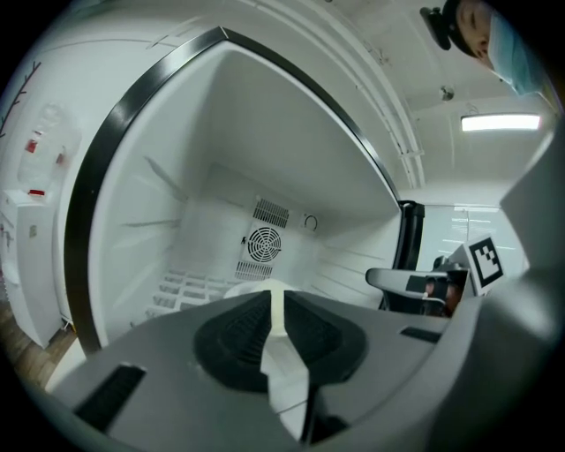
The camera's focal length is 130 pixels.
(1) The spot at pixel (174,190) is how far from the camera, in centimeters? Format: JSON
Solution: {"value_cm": 11.7}
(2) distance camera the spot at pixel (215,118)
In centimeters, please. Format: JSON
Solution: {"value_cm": 12.0}
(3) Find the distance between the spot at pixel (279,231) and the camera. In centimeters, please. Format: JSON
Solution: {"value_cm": 31.7}
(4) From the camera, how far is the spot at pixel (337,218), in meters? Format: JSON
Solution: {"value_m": 0.356}
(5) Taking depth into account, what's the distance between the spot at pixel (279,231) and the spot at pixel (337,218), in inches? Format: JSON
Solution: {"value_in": 6.7}
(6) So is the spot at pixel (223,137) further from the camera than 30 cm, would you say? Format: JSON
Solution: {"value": false}
